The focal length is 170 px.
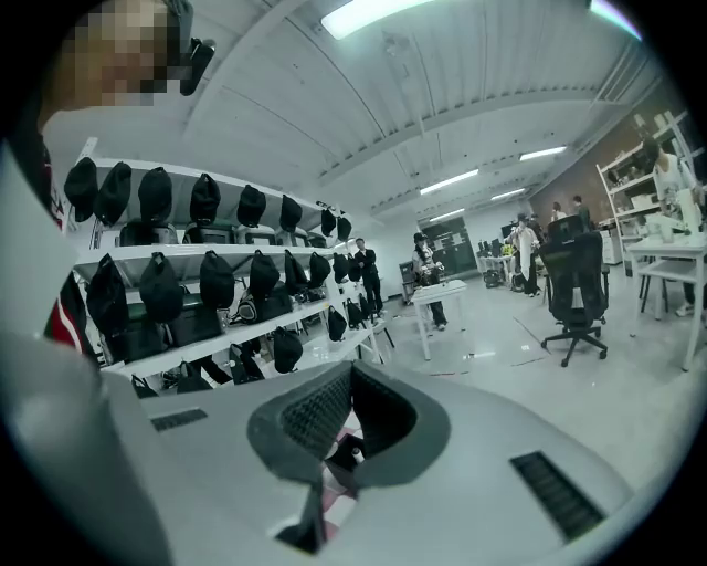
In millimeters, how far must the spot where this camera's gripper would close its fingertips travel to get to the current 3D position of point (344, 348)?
1329

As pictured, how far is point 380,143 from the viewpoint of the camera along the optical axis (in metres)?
1.880

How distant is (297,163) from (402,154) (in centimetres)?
163.6

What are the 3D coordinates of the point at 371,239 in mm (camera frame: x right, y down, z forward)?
(538, -1216, 4793)

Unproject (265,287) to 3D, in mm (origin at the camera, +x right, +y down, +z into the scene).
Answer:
(-433, 36, 769)

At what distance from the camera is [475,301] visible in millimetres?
3109

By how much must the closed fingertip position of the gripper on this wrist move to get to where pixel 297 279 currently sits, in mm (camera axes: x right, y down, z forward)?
(-323, -62, 852)

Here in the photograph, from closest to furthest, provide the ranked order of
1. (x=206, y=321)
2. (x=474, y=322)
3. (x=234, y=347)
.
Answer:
1. (x=234, y=347)
2. (x=206, y=321)
3. (x=474, y=322)

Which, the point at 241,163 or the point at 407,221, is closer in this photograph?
the point at 241,163

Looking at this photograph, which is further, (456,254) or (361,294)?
(456,254)

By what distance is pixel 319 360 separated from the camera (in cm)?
117.9

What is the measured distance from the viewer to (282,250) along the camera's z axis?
972mm

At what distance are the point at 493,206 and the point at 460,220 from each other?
1.087 metres

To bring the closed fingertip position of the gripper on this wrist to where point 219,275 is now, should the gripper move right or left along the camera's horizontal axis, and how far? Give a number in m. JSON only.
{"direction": "left", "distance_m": 0.514}

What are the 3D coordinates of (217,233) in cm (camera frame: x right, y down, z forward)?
(-77.9, -26.8, 78.0)

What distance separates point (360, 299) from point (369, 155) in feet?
6.409

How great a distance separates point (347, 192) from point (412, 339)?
298.1 cm

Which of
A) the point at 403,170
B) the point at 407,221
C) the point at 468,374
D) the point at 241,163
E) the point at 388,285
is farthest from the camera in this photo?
the point at 388,285

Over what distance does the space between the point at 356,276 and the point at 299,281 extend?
0.713m

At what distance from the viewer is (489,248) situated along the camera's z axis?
390.0 centimetres

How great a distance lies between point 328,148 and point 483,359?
10.087 ft

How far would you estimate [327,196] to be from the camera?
10.069ft

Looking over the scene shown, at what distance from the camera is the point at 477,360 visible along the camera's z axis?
136.8 cm

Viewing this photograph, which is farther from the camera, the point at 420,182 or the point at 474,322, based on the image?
the point at 420,182

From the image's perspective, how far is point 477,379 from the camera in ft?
3.695

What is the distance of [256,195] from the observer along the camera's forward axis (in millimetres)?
788

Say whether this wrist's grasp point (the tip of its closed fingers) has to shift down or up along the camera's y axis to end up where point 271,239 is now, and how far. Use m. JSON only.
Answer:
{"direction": "up", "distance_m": 0.349}
